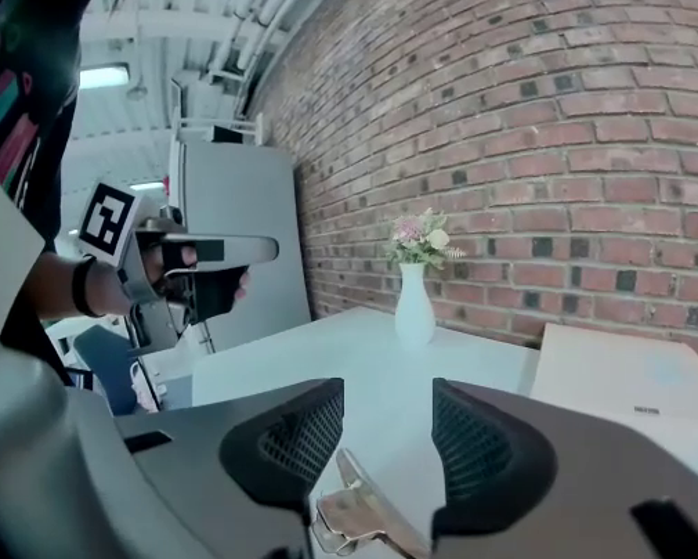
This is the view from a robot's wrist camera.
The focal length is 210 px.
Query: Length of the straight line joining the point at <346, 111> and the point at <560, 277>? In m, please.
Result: 0.922
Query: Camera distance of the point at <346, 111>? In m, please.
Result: 0.716
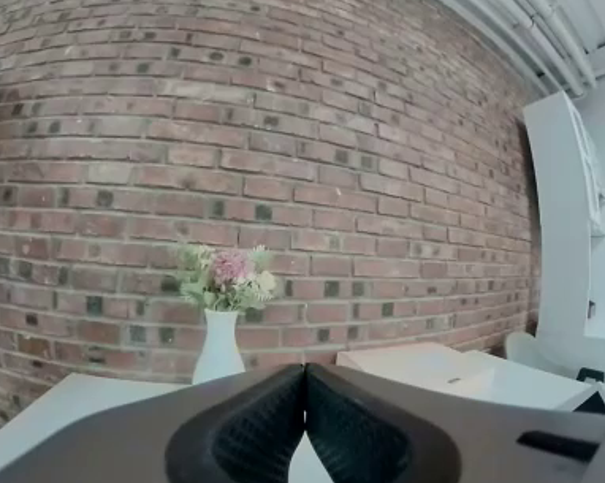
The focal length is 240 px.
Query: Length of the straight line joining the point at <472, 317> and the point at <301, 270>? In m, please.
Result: 0.732
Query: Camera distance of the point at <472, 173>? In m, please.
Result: 0.841
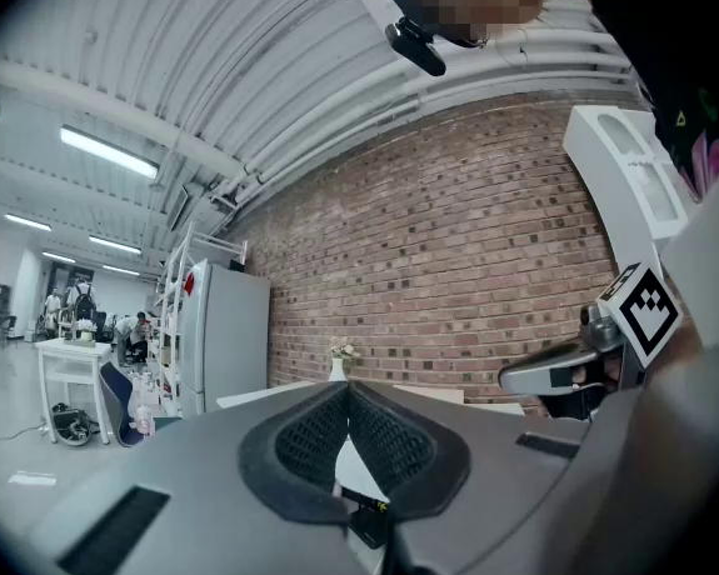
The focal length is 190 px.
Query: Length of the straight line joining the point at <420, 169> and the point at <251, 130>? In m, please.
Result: 1.726
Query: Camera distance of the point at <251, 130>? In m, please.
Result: 1.417
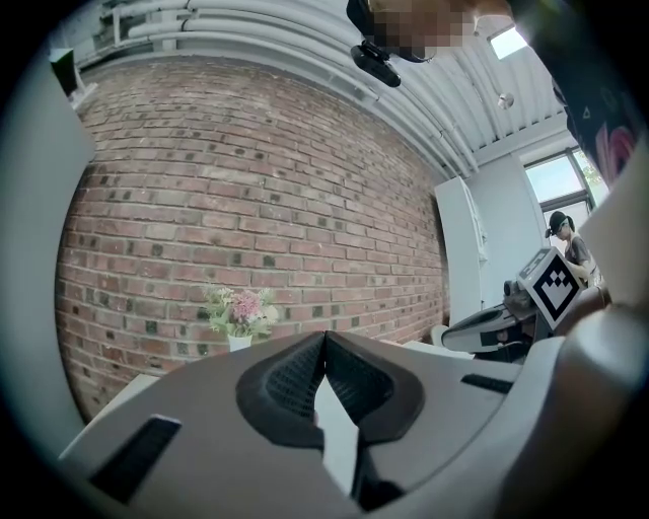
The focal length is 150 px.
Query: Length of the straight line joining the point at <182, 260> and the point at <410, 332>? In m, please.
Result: 1.172
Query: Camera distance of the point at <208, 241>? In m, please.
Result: 0.421
